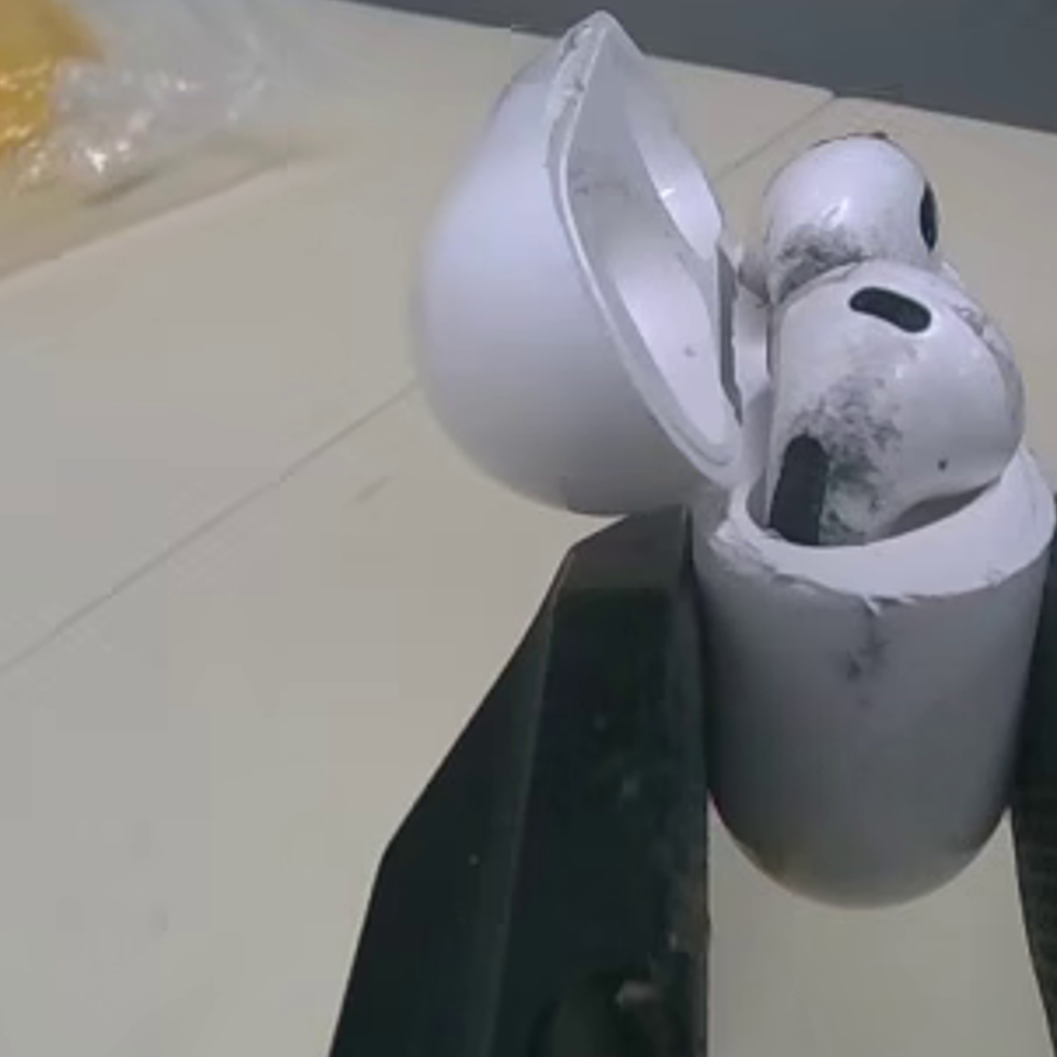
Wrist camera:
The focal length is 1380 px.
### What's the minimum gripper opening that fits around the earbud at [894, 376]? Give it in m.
0.014

